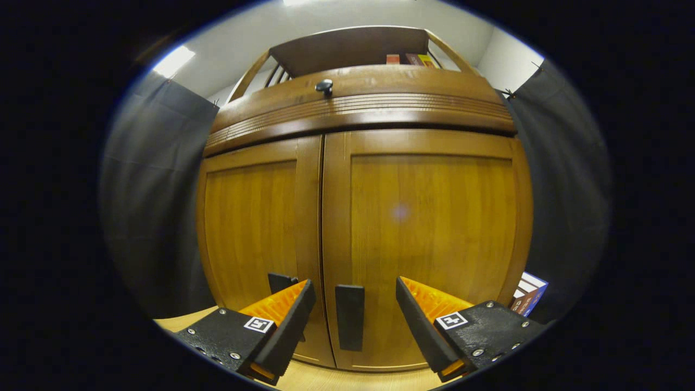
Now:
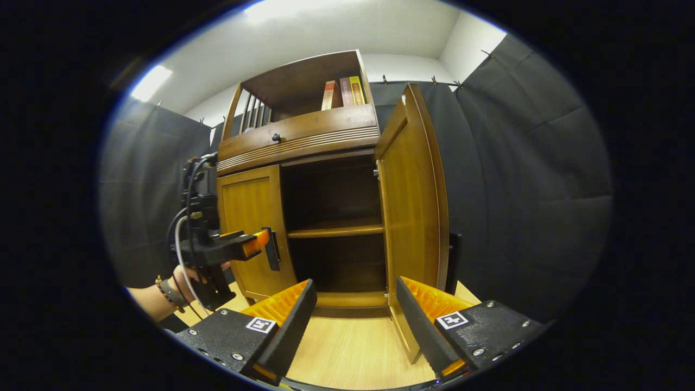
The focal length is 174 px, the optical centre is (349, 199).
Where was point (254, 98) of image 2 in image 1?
[282, 69]
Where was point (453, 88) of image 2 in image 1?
[505, 96]
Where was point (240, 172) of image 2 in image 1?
[240, 151]
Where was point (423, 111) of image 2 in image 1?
moved
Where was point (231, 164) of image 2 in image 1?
[229, 138]
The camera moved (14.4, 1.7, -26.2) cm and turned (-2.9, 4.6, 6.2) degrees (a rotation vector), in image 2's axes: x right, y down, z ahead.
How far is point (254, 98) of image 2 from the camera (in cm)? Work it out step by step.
In image 1: (282, 69)
Lens distortion: too large to triangulate
Estimated depth: about 71.3 cm
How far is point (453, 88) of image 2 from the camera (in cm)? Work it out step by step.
In image 1: (505, 96)
Lens distortion: too large to triangulate
Estimated depth: about 89.5 cm
